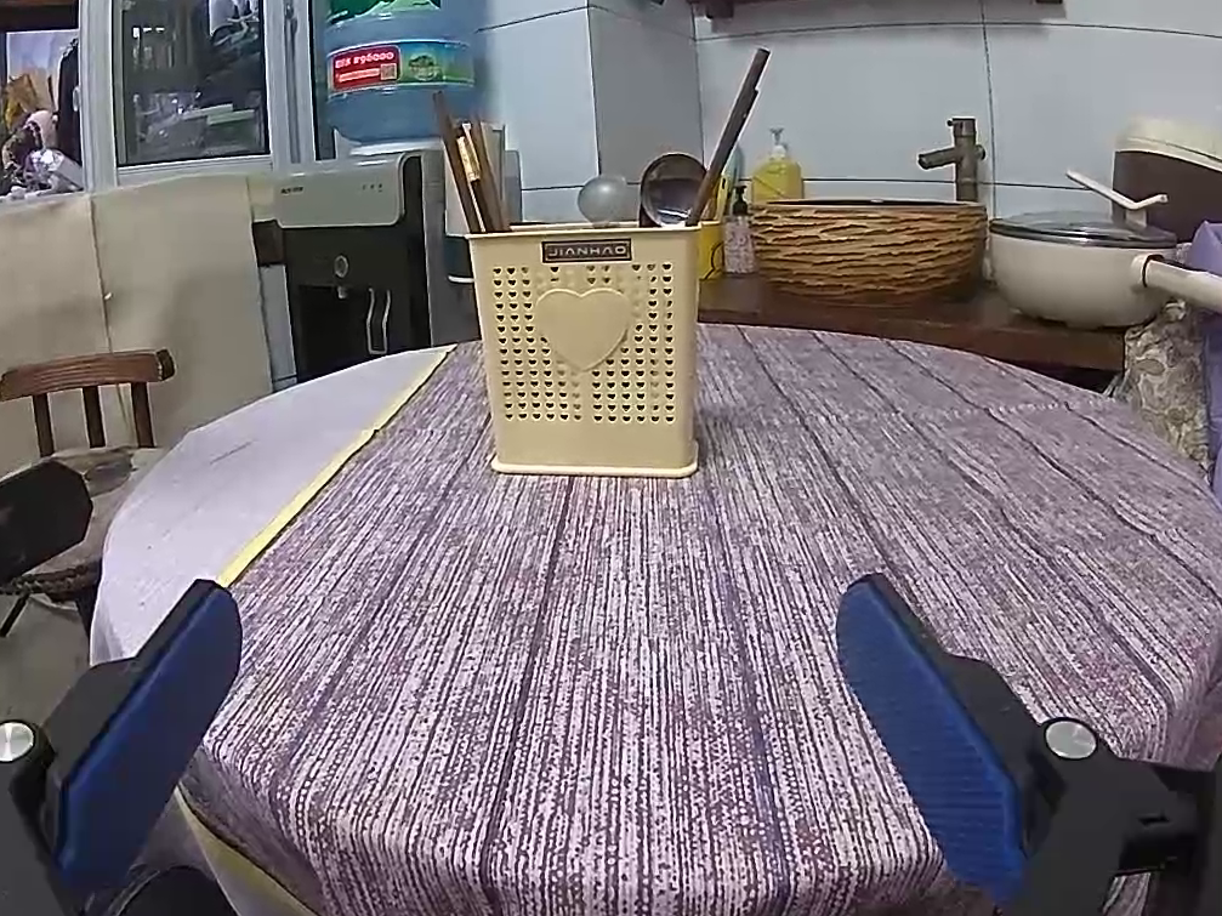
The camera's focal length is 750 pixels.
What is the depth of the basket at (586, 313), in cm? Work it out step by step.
True size ≈ 12.8 cm
Edge pixels: (484, 351), (694, 351)
Apparent size = 694 - 484 = 210 px
Depth = focal length × true size / apparent size = 750 × 12.8 / 210 = 45.7 cm
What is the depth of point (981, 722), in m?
0.072
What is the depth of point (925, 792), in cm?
7.9
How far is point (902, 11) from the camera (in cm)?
113.9
